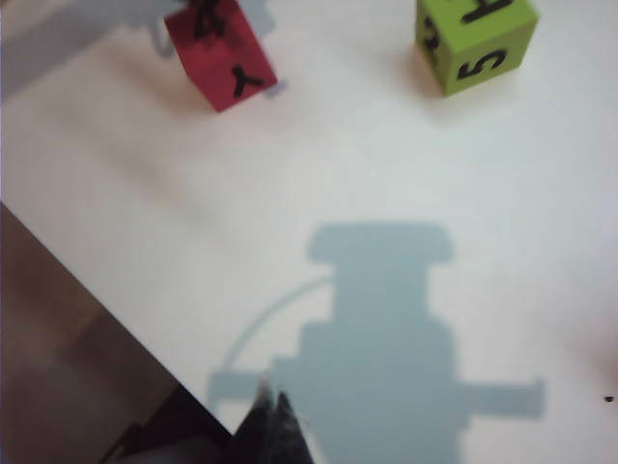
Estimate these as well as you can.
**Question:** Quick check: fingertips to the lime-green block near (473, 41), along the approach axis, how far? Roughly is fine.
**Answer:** 8 in

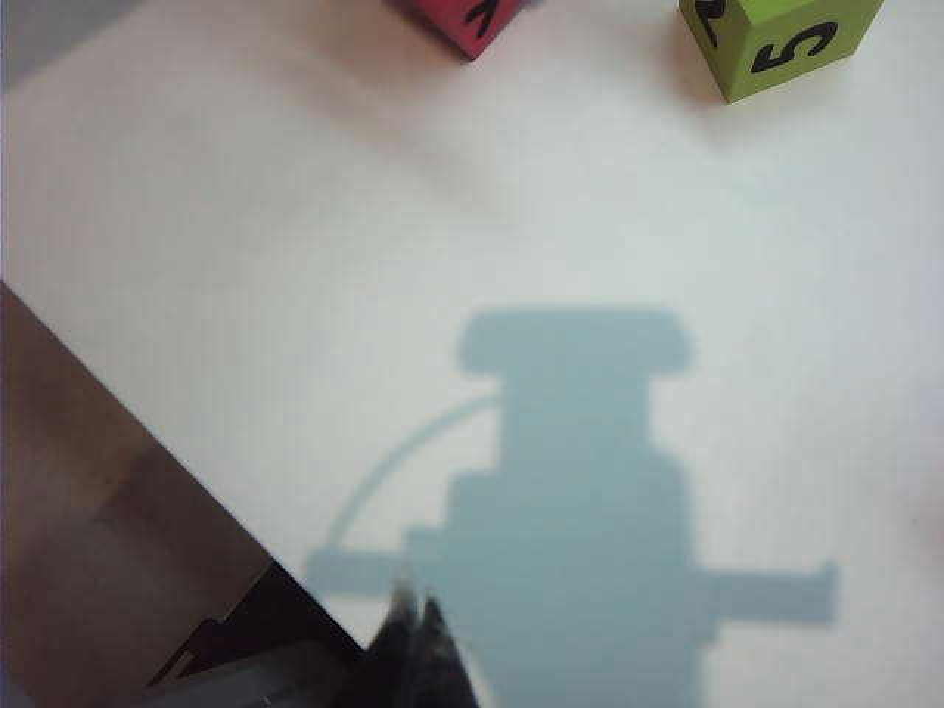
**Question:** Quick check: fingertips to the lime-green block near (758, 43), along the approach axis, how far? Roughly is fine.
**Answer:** 8 in

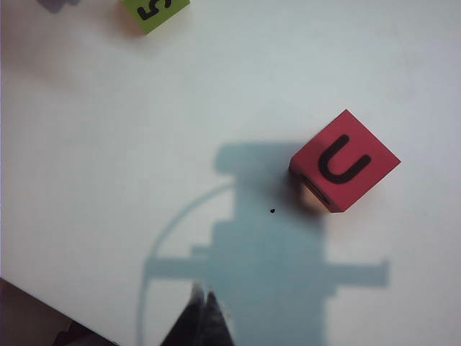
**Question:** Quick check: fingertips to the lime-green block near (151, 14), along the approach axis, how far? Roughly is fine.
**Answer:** 10 in

